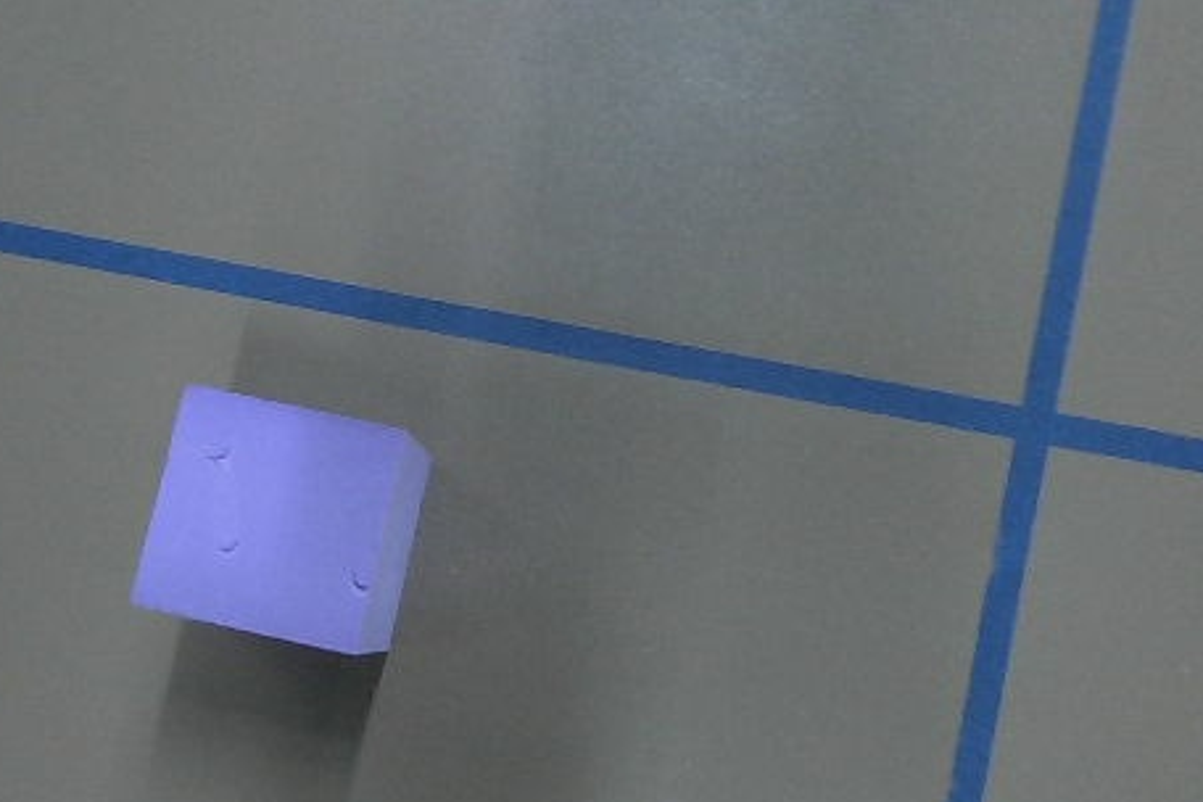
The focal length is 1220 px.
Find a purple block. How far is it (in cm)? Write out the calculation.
Location: (288, 505)
Endpoints: (258, 631), (308, 410)
Apparent span = √((308 - 258)² + (631 - 410)²) = 227 px
Real span ≈ 5.9 cm
Depth = focal length × real span / apparent span = 1220 × 5.9 / 227 = 31.7 cm
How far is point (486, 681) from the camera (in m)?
0.367
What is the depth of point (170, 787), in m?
0.372
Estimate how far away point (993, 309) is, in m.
0.365
